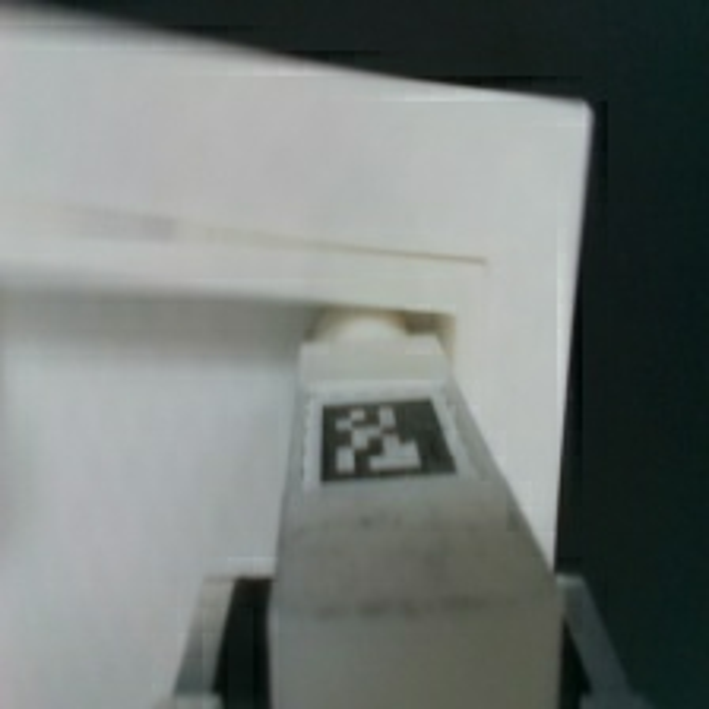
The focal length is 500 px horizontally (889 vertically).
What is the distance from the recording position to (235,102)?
0.345 feet

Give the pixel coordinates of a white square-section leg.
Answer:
[394,523]

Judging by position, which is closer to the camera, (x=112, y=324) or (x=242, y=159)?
(x=242, y=159)

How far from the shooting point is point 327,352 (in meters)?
0.111

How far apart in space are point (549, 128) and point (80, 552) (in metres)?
0.141

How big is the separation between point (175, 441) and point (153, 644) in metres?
0.037

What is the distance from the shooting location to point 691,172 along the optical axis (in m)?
0.140

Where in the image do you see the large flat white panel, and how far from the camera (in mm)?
(223,191), 108 mm

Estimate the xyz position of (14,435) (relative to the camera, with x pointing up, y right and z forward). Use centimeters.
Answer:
(-1.4, -9.6, 14.0)

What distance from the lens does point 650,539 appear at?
0.154m

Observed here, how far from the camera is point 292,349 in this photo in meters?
0.139

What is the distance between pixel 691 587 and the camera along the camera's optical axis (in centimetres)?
15.7

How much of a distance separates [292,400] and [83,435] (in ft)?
0.192

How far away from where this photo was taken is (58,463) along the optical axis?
0.141 m

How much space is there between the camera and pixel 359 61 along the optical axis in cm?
13.2

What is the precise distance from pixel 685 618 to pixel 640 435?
0.040m

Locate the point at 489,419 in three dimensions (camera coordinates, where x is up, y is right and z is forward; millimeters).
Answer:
(-9, 30, 117)

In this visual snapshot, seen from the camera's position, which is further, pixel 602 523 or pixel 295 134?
pixel 602 523
